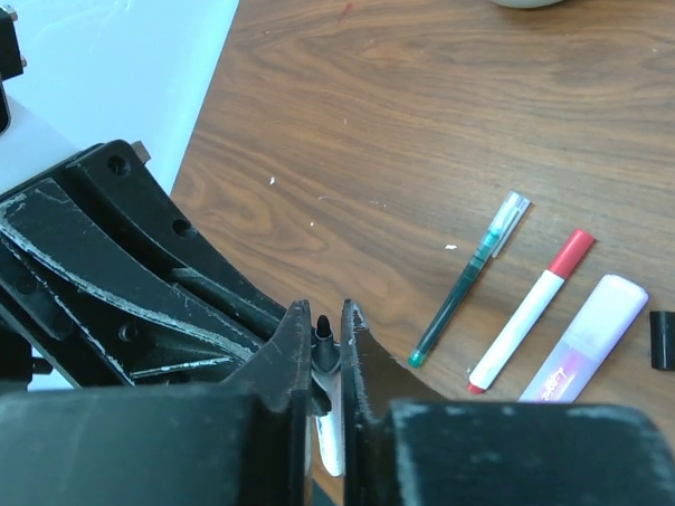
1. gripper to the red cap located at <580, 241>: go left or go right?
Right
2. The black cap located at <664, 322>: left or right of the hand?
Right
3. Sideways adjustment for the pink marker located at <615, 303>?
Right by 15.3 cm
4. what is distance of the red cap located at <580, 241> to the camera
Approx. 25.7 cm
